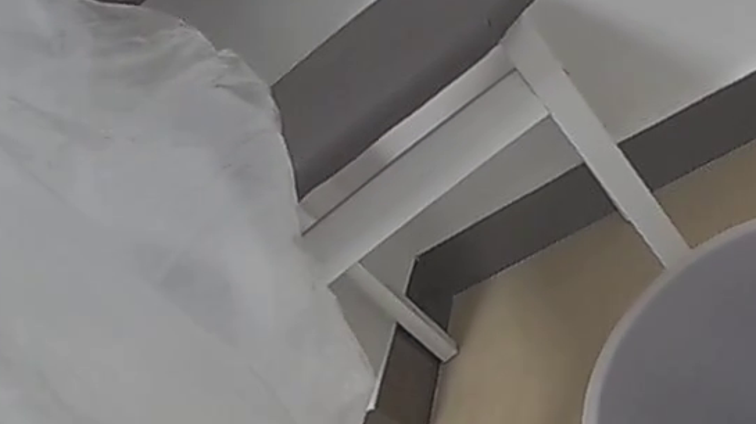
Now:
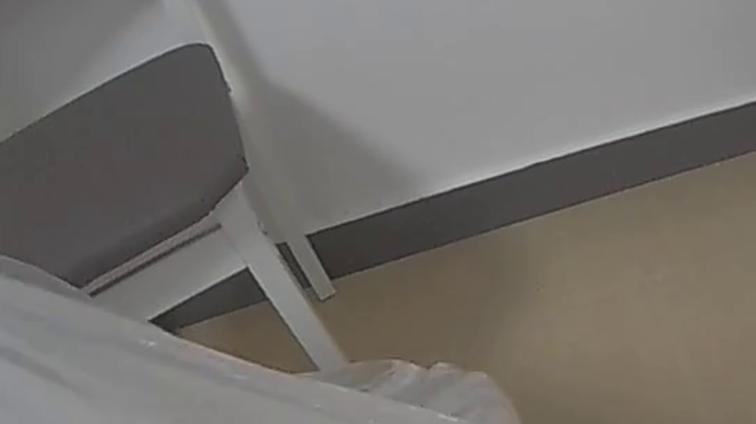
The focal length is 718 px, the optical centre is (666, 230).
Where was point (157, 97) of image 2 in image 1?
out of view
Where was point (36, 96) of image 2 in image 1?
[304, 57]
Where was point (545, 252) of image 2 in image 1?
out of view
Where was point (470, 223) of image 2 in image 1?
out of view
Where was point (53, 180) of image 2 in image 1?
[326, 86]
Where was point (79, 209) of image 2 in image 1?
[356, 88]
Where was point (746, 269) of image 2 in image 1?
out of view
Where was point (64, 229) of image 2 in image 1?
[340, 107]
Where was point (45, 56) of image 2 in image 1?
[305, 13]
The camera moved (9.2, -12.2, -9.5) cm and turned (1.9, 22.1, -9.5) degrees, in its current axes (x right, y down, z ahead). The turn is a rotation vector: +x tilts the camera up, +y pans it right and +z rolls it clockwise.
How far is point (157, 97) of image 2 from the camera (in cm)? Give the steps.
Match in image 1: out of view, so can't triangulate
Depth by eye ≈ 59.9 cm
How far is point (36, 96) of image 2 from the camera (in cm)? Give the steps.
Match in image 1: (304, 57)
Lens distortion: too large to triangulate
Depth by eye ≈ 71.0 cm
